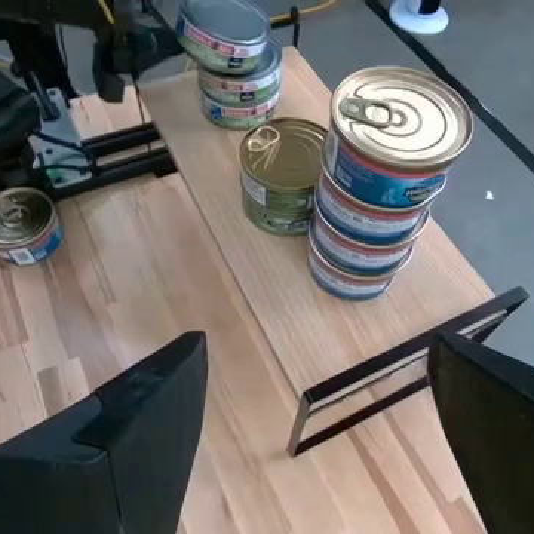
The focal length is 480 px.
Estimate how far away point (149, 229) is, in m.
0.613
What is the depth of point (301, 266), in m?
0.422
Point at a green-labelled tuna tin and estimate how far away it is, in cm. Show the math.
Location: (221, 28)
Opposite edges: (177, 37), (267, 37)
Size in the image = 267 − 177 = 90 px
Real size ≈ 8.3 cm
Distance = focal length × real size / size in the image = 480 × 8.3 / 90 = 44.3 cm
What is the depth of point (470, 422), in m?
0.087
